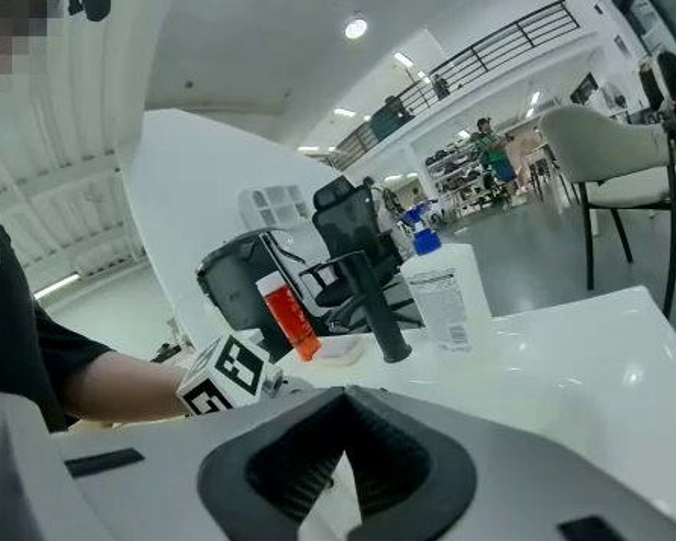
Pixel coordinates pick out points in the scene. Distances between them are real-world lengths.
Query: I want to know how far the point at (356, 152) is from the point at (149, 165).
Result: 590 centimetres.
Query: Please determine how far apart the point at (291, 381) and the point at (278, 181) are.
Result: 367 centimetres.
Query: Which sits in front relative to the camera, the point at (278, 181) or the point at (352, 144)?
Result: The point at (278, 181).
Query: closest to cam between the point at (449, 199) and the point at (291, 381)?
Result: The point at (291, 381).
